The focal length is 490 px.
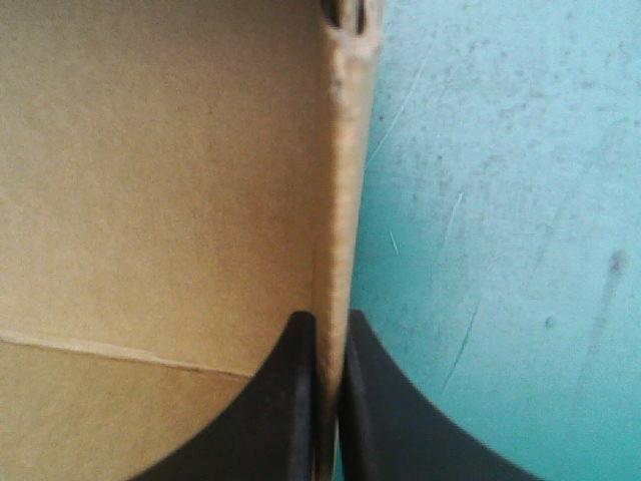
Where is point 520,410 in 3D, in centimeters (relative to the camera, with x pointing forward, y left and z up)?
(22.5, -9.1, -8.7)

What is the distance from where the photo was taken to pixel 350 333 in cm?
10.5

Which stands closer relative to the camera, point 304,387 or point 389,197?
point 304,387

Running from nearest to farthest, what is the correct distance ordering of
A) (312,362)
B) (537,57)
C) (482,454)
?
(482,454)
(312,362)
(537,57)

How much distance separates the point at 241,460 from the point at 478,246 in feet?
0.580

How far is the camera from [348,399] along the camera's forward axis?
0.087 metres

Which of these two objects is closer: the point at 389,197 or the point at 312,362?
the point at 312,362

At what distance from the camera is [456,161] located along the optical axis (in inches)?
8.56

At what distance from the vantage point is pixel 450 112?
0.216m

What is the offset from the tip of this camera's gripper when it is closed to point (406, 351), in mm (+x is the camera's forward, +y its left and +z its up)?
(106, -39, -30)

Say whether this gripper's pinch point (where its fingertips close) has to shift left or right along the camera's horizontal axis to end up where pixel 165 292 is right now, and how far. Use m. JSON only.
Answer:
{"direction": "left", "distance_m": 0.069}

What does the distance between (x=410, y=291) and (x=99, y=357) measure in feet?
0.480

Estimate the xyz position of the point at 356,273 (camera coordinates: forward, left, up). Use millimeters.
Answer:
(226, -17, -26)

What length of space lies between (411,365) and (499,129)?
0.369 feet

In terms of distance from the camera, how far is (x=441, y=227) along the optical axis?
0.221 m

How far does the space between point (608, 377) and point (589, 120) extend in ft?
0.369

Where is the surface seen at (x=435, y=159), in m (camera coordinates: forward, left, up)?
(0.218, -0.051, 0.025)

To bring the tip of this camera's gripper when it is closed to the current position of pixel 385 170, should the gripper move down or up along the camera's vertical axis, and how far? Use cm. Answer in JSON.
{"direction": "up", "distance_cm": 5.3}

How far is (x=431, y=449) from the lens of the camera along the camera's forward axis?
66 millimetres

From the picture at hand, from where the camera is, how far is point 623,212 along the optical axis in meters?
0.213

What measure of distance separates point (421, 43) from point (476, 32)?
23 millimetres

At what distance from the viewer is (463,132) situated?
8.50 inches

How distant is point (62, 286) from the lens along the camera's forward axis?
0.226m

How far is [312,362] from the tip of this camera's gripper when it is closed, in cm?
2.7

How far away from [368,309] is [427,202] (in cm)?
5.6

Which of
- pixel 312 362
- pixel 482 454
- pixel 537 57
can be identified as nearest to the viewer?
pixel 482 454

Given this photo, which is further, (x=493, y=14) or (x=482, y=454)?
(x=493, y=14)
